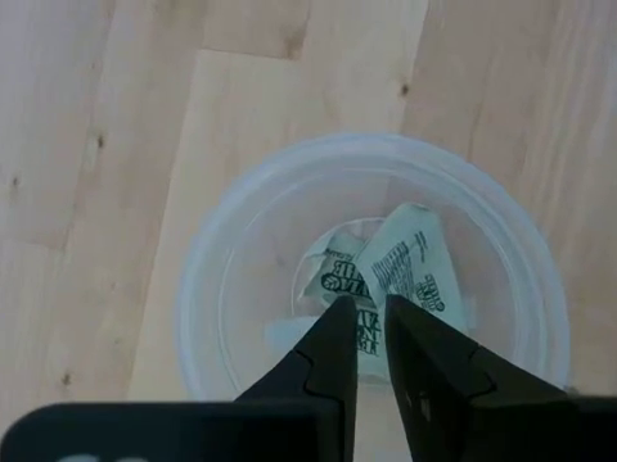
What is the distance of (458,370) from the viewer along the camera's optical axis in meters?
0.065

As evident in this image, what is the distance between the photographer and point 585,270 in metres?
0.140

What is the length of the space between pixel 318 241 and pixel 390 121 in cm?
5.4

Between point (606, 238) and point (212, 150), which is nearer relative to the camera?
point (606, 238)

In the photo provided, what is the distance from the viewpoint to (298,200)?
159 mm

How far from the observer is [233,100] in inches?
6.89

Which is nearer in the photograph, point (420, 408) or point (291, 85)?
point (420, 408)

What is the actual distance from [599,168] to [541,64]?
0.043 m

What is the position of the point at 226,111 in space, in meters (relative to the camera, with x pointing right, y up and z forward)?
(-0.034, 0.050, 0.175)

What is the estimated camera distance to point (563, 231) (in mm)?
142

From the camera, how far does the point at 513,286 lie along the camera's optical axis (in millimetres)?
143

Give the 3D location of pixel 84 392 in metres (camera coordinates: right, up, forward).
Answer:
(-0.100, -0.072, 0.187)

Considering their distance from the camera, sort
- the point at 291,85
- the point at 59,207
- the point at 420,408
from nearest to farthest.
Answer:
the point at 420,408
the point at 291,85
the point at 59,207

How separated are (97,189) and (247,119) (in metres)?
0.076

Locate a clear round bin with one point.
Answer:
(223,244)

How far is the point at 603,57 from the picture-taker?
141 millimetres

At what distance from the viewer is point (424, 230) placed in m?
0.141
